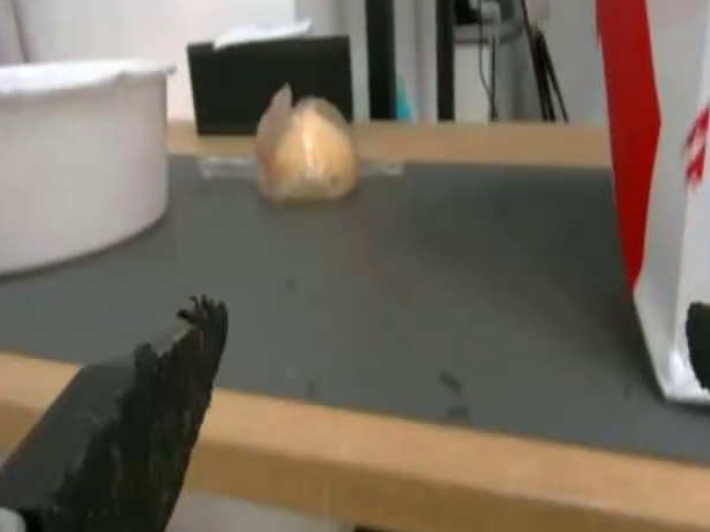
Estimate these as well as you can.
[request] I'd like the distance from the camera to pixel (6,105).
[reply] Pixel (6,105) sits about 387 mm away.
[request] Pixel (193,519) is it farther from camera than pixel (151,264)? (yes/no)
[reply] Yes.
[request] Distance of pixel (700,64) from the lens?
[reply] It's 200 mm away.
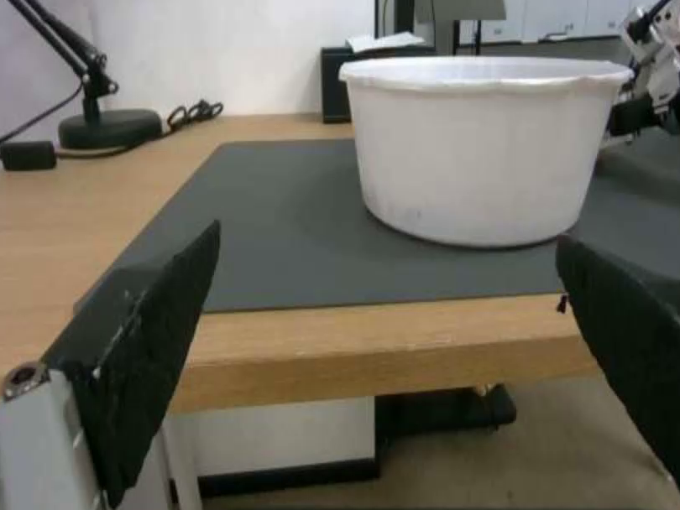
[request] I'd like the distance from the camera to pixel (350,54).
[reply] Pixel (350,54) sits about 699 mm away.
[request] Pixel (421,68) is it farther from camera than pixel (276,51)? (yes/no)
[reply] No.
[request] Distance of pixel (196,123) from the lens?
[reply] It's 772 mm away.
